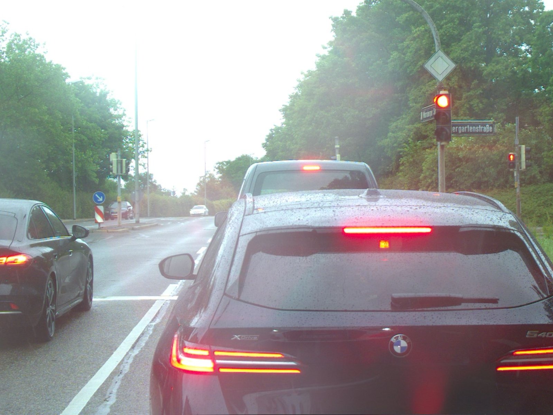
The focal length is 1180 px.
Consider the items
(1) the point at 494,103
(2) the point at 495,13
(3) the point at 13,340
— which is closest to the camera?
(3) the point at 13,340

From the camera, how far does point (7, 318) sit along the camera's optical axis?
11.2 m

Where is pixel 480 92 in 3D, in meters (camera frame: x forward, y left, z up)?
(57.28, -9.89, 5.54)

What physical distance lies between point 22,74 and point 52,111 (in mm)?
3516

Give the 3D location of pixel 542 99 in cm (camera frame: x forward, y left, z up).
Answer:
(5715, -1286, 521)

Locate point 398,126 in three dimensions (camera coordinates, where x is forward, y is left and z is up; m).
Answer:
(66.20, -6.84, 4.52)

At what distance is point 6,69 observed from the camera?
237 ft

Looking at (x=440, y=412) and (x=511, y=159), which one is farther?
(x=511, y=159)

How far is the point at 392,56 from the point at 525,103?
8.46 m

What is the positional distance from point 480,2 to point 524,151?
43.2 ft

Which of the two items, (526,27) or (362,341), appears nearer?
(362,341)

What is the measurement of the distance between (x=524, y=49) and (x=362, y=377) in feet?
194

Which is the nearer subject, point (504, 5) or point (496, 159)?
point (496, 159)

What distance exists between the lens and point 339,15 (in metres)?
72.9

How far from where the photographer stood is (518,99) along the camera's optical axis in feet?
189

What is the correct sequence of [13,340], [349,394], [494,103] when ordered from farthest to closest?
[494,103]
[13,340]
[349,394]

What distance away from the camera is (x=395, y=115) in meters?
70.6

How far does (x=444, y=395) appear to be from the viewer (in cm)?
413

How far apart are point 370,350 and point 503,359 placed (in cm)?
47

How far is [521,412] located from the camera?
13.5ft

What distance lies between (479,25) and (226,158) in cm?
5238

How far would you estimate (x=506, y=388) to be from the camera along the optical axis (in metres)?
4.23

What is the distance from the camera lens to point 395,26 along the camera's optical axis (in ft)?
218
